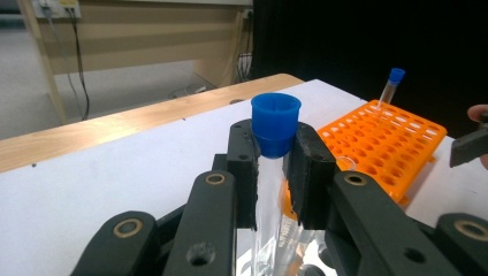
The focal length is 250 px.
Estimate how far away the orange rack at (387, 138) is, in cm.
32.3
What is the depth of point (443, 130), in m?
0.386
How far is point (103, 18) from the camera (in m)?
1.260
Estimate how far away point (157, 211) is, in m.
0.257
